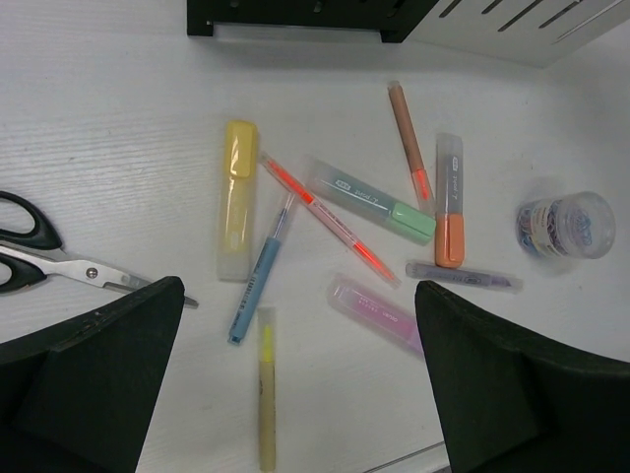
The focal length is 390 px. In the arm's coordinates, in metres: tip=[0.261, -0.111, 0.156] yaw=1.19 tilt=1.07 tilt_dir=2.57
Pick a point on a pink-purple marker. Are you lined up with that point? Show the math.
Pink-purple marker: pixel (350, 298)
Where the gripper would land if lowered straight down: (242, 293)
Gap right in the image: about 0.083 m
Gap up in the image: about -0.002 m
Image right, in the arm's axes = (cos(yaw), sin(yaw)) = (cos(1.19), sin(1.19)) = (0.372, 0.928)
Image up, in the arm's axes = (-sin(yaw), cos(yaw)) = (-0.928, 0.372)
Move = gap right * image right + gap up * image up = 0.083 * (0.372, 0.928) + (-0.002) * (-0.928, 0.372) = (0.033, 0.076) m
New position = tip + move = (0.261, -0.111) + (0.033, 0.076) = (0.294, -0.035) m
Distance to move = sqrt(0.033^2 + 0.076^2) = 0.083 m
Lined up (within 0.02 m)? 0.083 >= 0.02, so no
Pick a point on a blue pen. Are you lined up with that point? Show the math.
Blue pen: pixel (259, 276)
Where the gripper would land if lowered straight down: (242, 293)
Gap right in the image: about 0.011 m
Gap up in the image: about 0.012 m
Image right, in the arm's axes = (cos(yaw), sin(yaw)) = (cos(1.19), sin(1.19)) = (0.372, 0.928)
Image up, in the arm's axes = (-sin(yaw), cos(yaw)) = (-0.928, 0.372)
Move = gap right * image right + gap up * image up = 0.011 * (0.372, 0.928) + 0.012 * (-0.928, 0.372) = (-0.007, 0.015) m
New position = tip + move = (0.261, -0.111) + (-0.007, 0.015) = (0.254, -0.096) m
Distance to move = sqrt((-0.007)^2 + 0.015^2) = 0.017 m
Lined up (within 0.02 m)? 0.017 < 0.02, so yes
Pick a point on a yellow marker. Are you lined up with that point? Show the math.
Yellow marker: pixel (241, 135)
Where the gripper would land if lowered straight down: (242, 293)
Gap right in the image: about -0.006 m
Gap up in the image: about 0.113 m
Image right, in the arm's axes = (cos(yaw), sin(yaw)) = (cos(1.19), sin(1.19)) = (0.372, 0.928)
Image up, in the arm's axes = (-sin(yaw), cos(yaw)) = (-0.928, 0.372)
Move = gap right * image right + gap up * image up = -0.006 * (0.372, 0.928) + 0.113 * (-0.928, 0.372) = (-0.107, 0.036) m
New position = tip + move = (0.261, -0.111) + (-0.107, 0.036) = (0.154, -0.075) m
Distance to move = sqrt((-0.107)^2 + 0.036^2) = 0.113 m
Lined up (within 0.02 m)? 0.113 >= 0.02, so no
